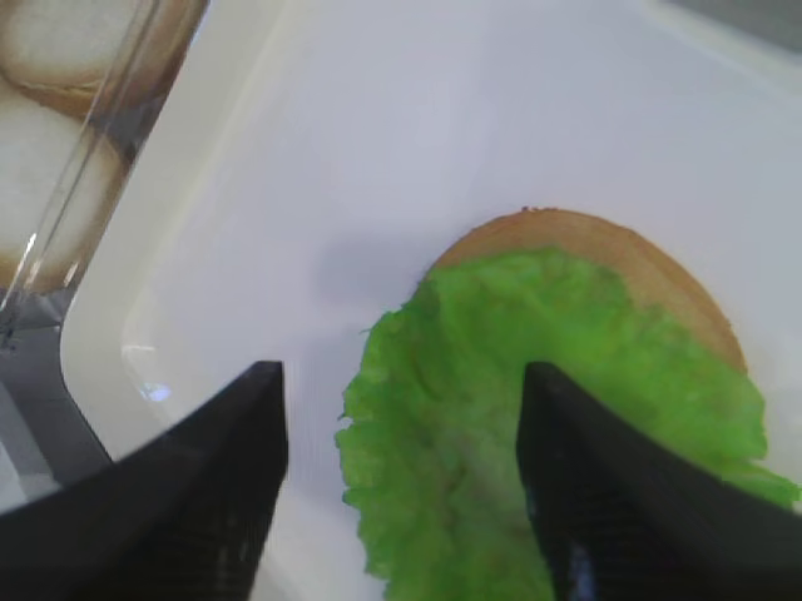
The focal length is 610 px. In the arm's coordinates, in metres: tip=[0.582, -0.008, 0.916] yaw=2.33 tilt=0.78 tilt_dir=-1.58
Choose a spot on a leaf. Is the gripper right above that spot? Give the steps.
Leaf: at (479, 388)
Going straight down, the gripper lands at: (512, 395)
Offset right in the picture ≈ -0.011 m
Offset up in the picture ≈ 0.002 m
Picture right, in the arm's axes = (cos(yaw), sin(yaw)) = (cos(2.33), sin(2.33)) = (-0.688, 0.725)
Picture up, in the arm's axes = (-sin(yaw), cos(yaw)) = (-0.725, -0.688)
Move = offset right · picture right + offset up · picture up = -0.011 · (-0.688, 0.725) + 0.002 · (-0.725, -0.688) = (0.006, -0.009) m
Target = tip + move = (0.582, -0.008) + (0.006, -0.009) = (0.588, -0.017) m
Length of the move = √(0.006² + (-0.009)²) = 0.011 m
Lined up (within 0.02 m)? 0.011 < 0.02, so yes
